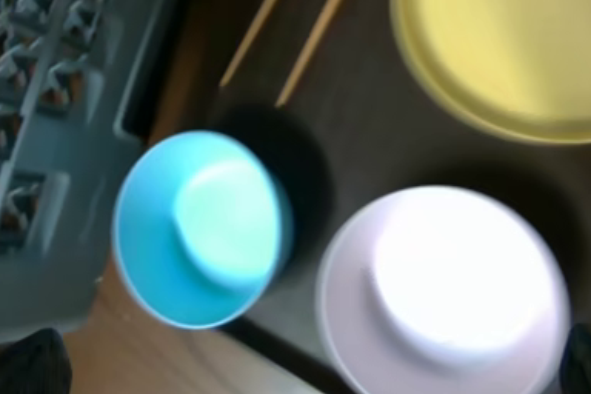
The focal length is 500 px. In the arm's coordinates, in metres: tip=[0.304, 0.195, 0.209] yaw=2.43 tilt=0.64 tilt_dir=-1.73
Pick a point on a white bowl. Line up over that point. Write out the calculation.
White bowl: pixel (444, 303)
Where the gripper would land: (439, 285)
Error right in the image ≈ 0.003 m
Error up in the image ≈ -0.009 m
Image right, in the arm's axes = (cos(yaw), sin(yaw)) = (cos(2.43), sin(2.43)) = (-0.757, 0.653)
Image up, in the arm's axes = (-sin(yaw), cos(yaw)) = (-0.653, -0.757)
Move = error right × image right + error up × image up = 0.003 × (-0.757, 0.653) + (-0.009) × (-0.653, -0.757) = (0.004, 0.009) m
New position = tip + move = (0.304, 0.195) + (0.004, 0.009) = (0.308, 0.204) m
Distance to move = √(0.004² + 0.009²) = 0.010 m
Lined up before the move (within 0.02 m)? 0.010 < 0.02, so yes
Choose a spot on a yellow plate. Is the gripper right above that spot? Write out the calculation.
Yellow plate: pixel (580, 20)
Where the gripper would land: (439, 285)
Error right in the image ≈ 0.080 m
Error up in the image ≈ 0.145 m
Image right, in the arm's axes = (cos(yaw), sin(yaw)) = (cos(2.43), sin(2.43)) = (-0.757, 0.653)
Image up, in the arm's axes = (-sin(yaw), cos(yaw)) = (-0.653, -0.757)
Move = error right × image right + error up × image up = 0.080 × (-0.757, 0.653) + 0.145 × (-0.653, -0.757) = (-0.155, -0.058) m
New position = tip + move = (0.304, 0.195) + (-0.155, -0.058) = (0.149, 0.137) m
Distance to move = √((-0.155)² + (-0.058)²) = 0.165 m
Lined up (within 0.02 m)? 0.165 ≥ 0.02, so no
